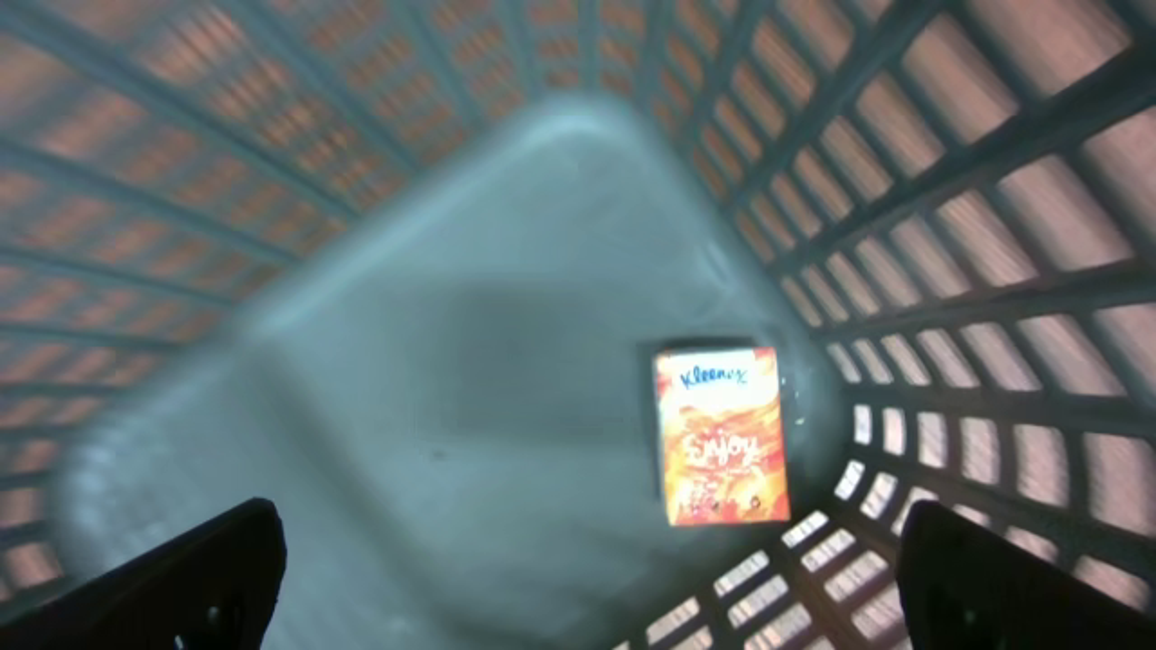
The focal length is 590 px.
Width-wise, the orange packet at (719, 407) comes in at 0.051 m.
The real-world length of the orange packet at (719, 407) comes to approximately 0.072 m.
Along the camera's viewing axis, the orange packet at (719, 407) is 0.251 m out.
